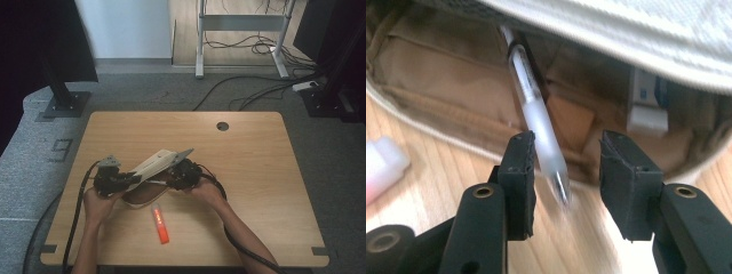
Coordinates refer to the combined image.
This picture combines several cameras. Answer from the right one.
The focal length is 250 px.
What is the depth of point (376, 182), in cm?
12.2
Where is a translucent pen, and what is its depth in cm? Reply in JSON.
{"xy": [535, 114], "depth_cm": 12.6}
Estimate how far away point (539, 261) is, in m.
0.115
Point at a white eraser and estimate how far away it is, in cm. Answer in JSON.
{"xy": [647, 111], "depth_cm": 12.4}
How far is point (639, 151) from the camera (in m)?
0.081
